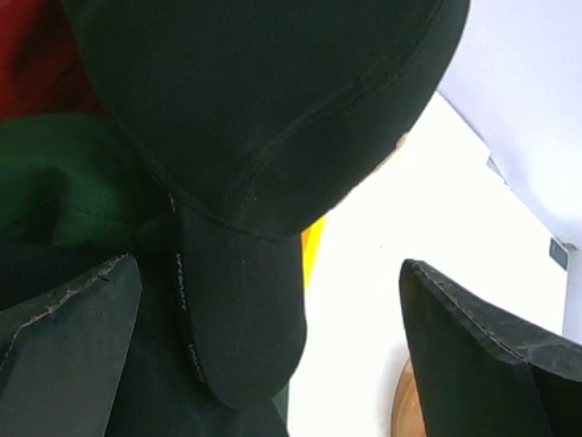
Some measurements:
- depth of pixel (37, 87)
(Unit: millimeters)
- around 183 mm
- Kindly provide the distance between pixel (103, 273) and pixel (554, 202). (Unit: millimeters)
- around 815 mm
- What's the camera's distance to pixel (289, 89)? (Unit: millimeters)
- around 137 mm
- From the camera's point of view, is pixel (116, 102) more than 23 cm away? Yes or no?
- no
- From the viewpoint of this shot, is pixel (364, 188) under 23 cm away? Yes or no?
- no
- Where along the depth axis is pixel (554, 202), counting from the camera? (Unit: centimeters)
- around 80.3 cm
